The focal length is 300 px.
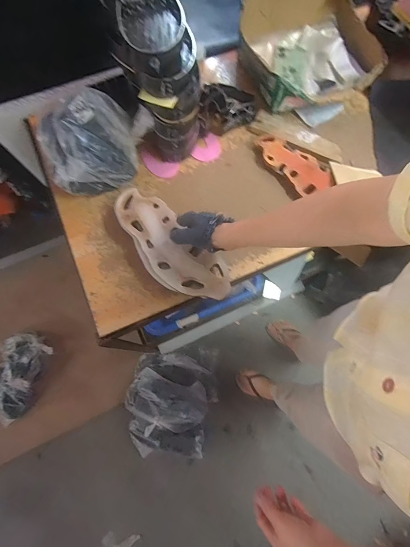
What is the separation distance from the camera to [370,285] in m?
1.219

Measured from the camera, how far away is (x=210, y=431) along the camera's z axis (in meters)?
1.160

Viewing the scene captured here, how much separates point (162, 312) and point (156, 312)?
0.79 inches

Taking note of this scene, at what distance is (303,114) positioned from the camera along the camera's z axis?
2.435ft

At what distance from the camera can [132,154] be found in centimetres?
66.9

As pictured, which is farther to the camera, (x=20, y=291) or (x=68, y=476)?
(x=20, y=291)

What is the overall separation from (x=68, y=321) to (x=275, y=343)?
931 mm

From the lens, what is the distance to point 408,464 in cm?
22.5

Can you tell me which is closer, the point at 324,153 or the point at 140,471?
the point at 324,153

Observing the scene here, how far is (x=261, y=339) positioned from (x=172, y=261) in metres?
0.803

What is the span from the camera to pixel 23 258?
1.375 m

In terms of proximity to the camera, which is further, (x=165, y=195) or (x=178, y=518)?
(x=178, y=518)

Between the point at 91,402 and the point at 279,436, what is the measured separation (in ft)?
2.613

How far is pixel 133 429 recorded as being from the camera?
44.45 inches

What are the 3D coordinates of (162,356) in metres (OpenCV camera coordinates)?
(-0.169, 0.325, 1.164)

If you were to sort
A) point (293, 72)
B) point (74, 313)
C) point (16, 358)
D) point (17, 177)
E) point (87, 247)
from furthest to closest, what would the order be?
point (74, 313), point (16, 358), point (17, 177), point (293, 72), point (87, 247)

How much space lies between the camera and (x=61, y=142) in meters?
0.631

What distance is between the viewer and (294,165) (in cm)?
68.1

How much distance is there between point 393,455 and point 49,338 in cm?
129.3

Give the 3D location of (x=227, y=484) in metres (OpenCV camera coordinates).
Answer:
(0.086, 0.793, 1.114)

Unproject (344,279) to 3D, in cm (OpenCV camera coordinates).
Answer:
(58.6, 2.3, 124.6)

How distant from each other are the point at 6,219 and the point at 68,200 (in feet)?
2.668

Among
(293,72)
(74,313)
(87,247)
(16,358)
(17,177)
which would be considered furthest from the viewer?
(74,313)
